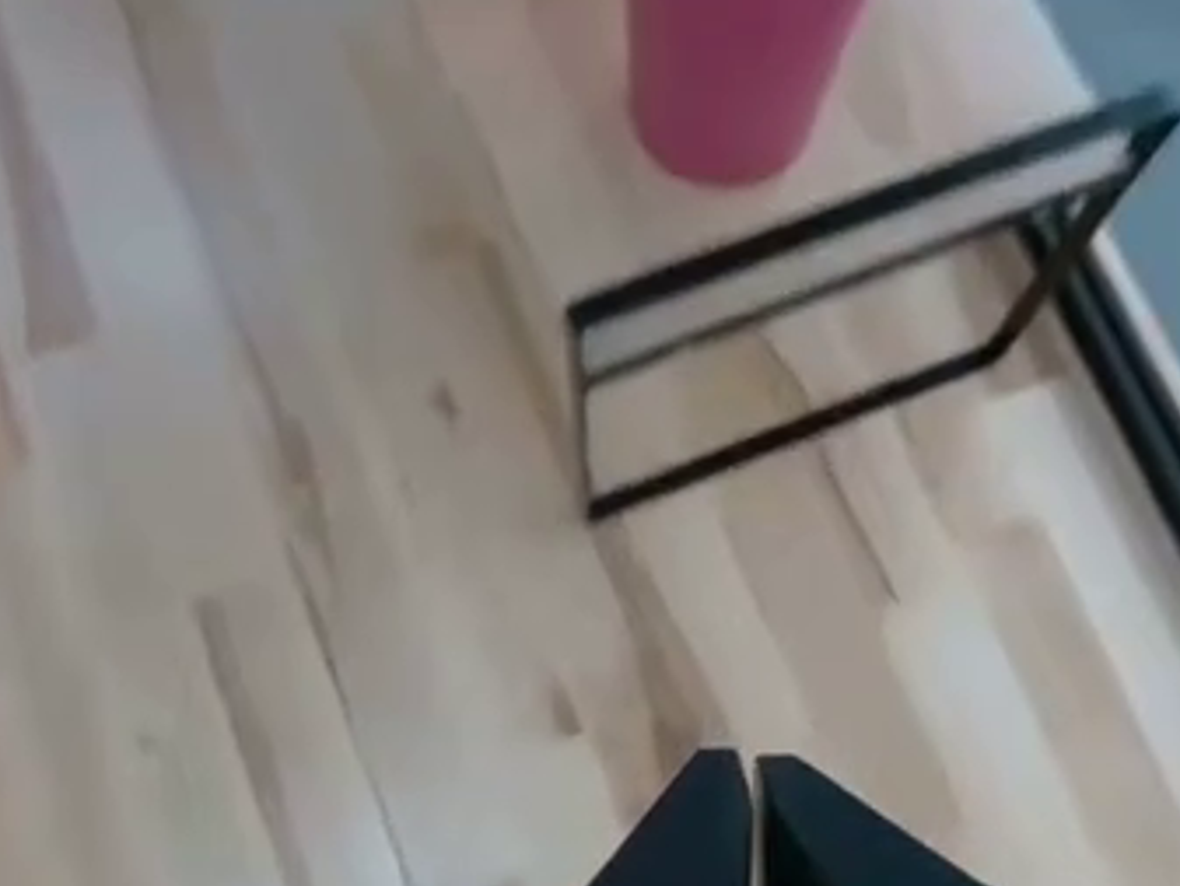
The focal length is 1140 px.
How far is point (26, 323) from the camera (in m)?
0.498
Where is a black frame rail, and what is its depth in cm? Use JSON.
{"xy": [996, 194], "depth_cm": 34.8}
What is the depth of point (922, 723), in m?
0.481
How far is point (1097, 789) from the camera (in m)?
0.477
